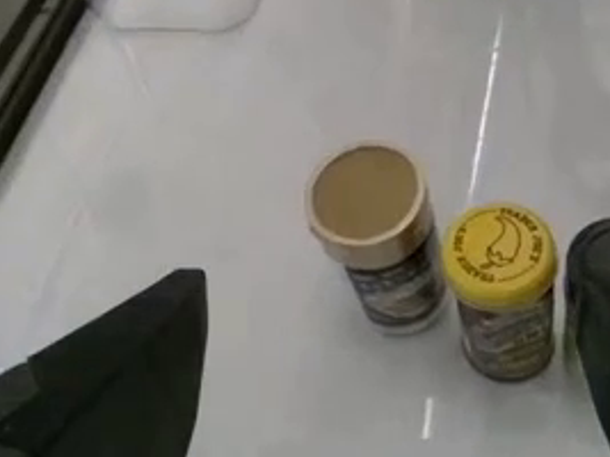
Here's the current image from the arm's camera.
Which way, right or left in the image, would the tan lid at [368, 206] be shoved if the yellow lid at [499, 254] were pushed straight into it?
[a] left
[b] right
a
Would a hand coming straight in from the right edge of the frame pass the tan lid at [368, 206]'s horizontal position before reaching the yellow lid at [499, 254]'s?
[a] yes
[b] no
b
